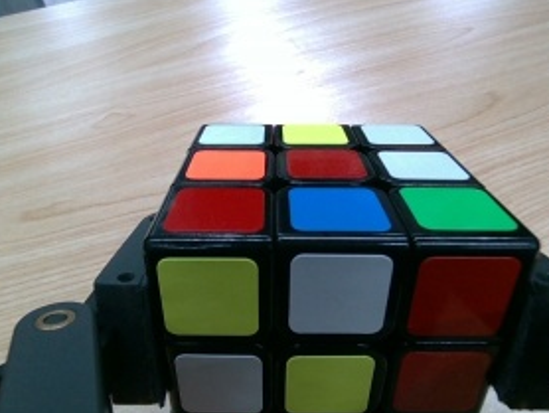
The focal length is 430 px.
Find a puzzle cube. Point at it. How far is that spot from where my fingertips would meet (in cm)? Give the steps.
Where the fingertips would meet: pixel (308, 238), depth ~ 11.2 cm
Puzzle cube: pixel (336, 291), depth ~ 6.0 cm
Ahead = object depth - fingertip depth = 6.0 - 11.2 = -5.2 cm
Right of the fingertips ~ -0.1 cm
Down from the fingertips ~ 0.6 cm
Total distance = sqrt(ahead**2 + right**2 + down**2) = sqrt((-5.2)**2 + (-0.1)**2 + 0.6**2) = 5.2 cm
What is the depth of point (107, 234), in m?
0.167
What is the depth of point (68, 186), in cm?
18.8
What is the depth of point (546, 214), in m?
0.148
